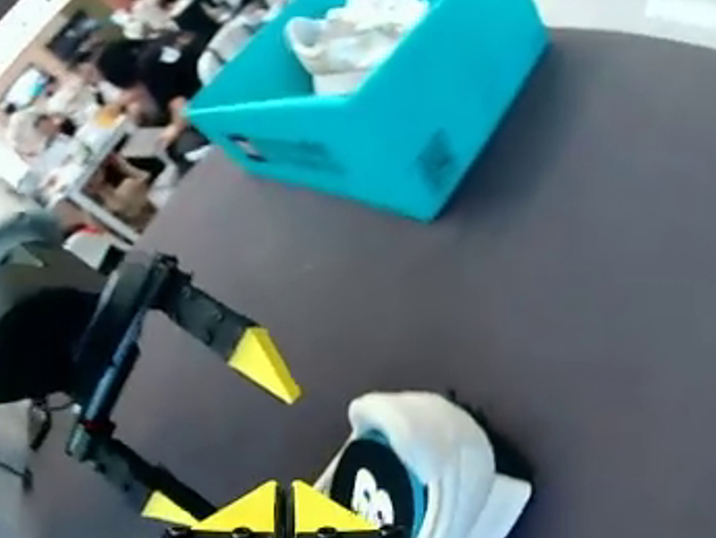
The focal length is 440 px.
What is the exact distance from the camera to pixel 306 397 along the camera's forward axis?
1.147ft

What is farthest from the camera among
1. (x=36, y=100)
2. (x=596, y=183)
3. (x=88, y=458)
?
(x=36, y=100)

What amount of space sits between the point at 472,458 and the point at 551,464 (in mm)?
80

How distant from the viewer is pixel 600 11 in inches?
16.68

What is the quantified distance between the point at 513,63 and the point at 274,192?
13.32 inches

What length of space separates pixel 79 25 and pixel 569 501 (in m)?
7.50

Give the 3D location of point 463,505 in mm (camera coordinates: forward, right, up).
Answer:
(176, 53, -106)

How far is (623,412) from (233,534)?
238 mm

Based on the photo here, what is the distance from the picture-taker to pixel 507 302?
30.3 centimetres

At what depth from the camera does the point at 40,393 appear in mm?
180

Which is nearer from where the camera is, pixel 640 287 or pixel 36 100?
pixel 640 287

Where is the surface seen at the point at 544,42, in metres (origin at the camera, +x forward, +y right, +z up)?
(0.431, 0.226, 0.267)

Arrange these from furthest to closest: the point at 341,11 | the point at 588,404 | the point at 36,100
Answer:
the point at 36,100 → the point at 341,11 → the point at 588,404

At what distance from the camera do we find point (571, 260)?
0.29m

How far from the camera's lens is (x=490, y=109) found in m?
0.39

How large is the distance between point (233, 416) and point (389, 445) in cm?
24.2

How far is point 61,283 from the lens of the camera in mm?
180

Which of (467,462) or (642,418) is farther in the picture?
(642,418)

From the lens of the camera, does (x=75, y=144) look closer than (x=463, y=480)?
No

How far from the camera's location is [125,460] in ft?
0.67

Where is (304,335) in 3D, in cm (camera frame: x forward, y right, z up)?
(39.0, -4.8, -6.0)

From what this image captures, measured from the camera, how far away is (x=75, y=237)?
3.682 ft

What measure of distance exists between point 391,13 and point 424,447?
481 millimetres
